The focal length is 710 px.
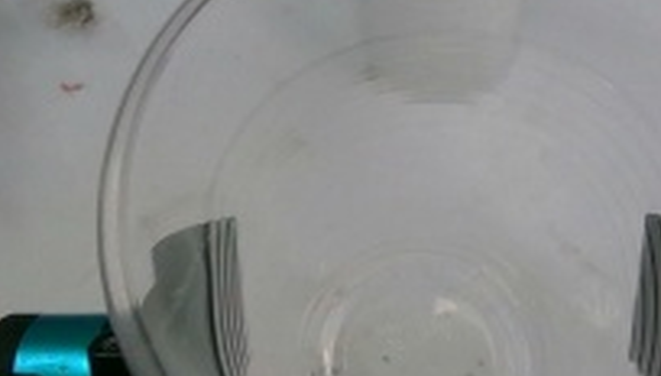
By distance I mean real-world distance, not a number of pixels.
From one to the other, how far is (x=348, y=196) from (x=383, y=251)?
0.02 meters

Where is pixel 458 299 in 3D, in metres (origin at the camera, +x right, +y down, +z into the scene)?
(0.028, 0.024, 0.149)

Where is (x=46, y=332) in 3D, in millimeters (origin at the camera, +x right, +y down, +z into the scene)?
(-34, 17, 84)

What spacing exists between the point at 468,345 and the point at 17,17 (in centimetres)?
31.2

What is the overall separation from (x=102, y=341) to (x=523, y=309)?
92 mm

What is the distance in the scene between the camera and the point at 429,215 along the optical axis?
0.15 m

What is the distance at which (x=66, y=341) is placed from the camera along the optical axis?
0.08 m

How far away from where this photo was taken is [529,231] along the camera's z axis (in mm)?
145

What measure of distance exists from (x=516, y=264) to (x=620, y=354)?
0.03 metres

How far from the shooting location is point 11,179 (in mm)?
300

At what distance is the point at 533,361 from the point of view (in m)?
0.14

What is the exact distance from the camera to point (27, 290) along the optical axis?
265 millimetres

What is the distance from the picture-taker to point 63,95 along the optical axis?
1.078 feet

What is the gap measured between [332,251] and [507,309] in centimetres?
3.9

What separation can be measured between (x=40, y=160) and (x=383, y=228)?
0.20 meters

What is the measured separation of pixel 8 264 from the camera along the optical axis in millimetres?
273

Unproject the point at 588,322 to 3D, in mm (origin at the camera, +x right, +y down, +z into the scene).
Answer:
(50, 26, 133)

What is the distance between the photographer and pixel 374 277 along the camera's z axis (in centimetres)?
15.4
